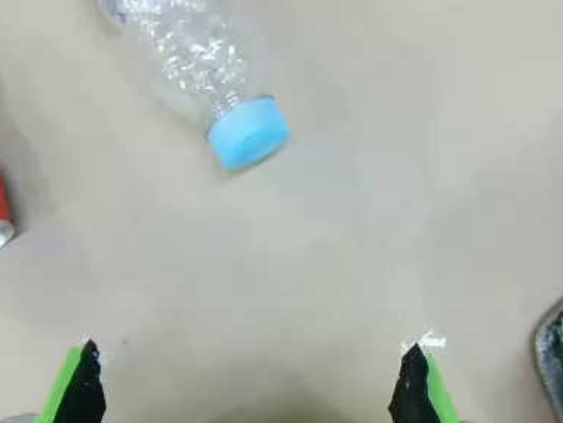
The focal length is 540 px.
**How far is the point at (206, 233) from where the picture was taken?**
Approx. 0.243m.

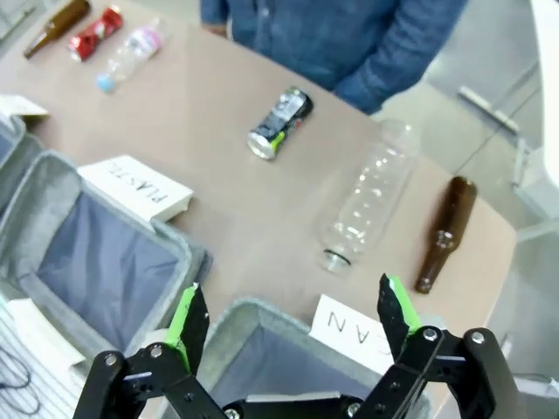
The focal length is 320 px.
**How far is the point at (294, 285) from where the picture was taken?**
Approx. 0.435m.

